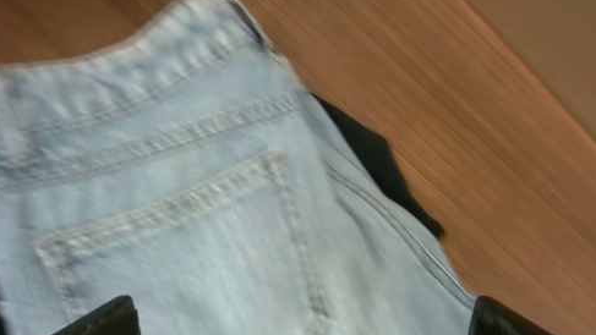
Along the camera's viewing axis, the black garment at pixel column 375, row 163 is 33.7 cm out.
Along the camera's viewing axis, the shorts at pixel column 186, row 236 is 27.8 cm out.
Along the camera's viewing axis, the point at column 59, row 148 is 27.2 cm out.
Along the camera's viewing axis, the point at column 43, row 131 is 27.2 cm out.
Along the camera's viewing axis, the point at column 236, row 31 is 32.5 cm out.
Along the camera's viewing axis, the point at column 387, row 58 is 36.9 cm out.
